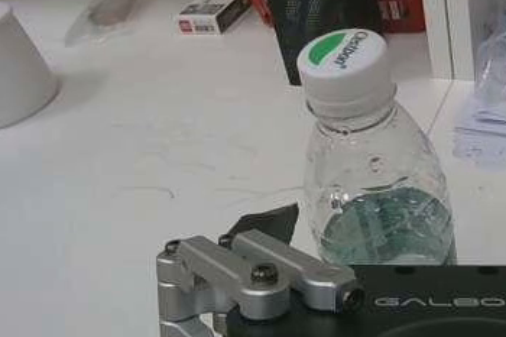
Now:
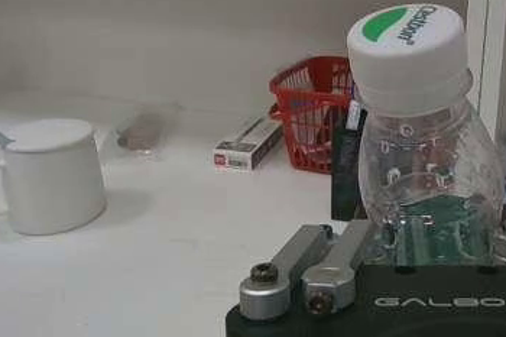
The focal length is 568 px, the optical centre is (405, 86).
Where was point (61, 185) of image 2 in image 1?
out of view
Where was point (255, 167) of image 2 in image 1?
[224, 30]
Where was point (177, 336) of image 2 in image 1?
[85, 240]
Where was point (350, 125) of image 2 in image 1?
out of view
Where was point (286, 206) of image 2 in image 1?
[247, 72]
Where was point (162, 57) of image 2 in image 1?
out of view
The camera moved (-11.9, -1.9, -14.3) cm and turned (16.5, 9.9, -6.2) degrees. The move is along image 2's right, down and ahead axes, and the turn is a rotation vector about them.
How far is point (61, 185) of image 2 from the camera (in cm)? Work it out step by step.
Same point in image 1: out of view, so can't triangulate
Depth by eye ≈ 56.8 cm
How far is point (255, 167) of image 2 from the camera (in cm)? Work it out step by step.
Same point in image 1: (224, 30)
Lens distortion: small
Corrected for the turn = (224, 30) rotated by (-16.5, -9.9, 6.2) degrees = (105, 170)
Parallax in x = 105 - 255 = -150 px
Pixels from centre = 105 - 405 = -300 px
Depth = (focal length · move right - pixels from centre · move ahead) / parallax = (568 · (-11.9) - (-300) · (-14.3)) / (-150) = (-6759.2 - 4290) / (-150) = -11049.2 / (-150) = 73.7 cm
